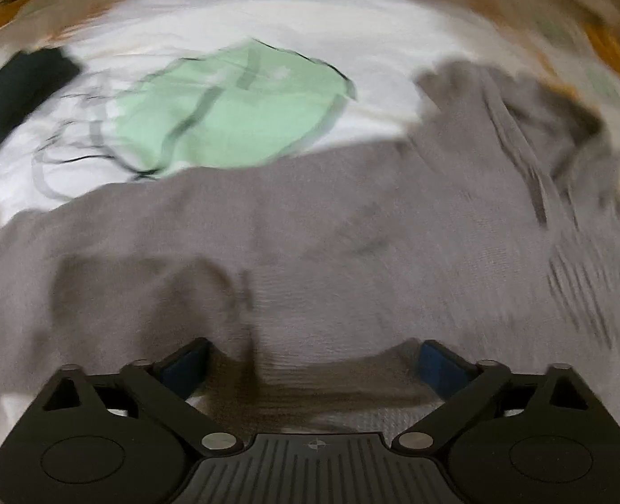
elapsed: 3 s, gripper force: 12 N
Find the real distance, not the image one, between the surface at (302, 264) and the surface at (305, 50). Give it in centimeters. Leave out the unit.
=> 27.9
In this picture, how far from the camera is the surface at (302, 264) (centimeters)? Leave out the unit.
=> 15.5
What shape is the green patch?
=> It is a rounded, leaf-like shape.
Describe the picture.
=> A black gripper is over a rumpled grey knitted garment lying on a white surface with a green patch and dark lines.
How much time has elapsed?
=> 3 seconds
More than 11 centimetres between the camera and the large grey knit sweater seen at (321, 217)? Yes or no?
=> Yes
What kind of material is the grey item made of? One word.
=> Fabric
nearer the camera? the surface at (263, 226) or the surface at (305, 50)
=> surface at (263, 226)
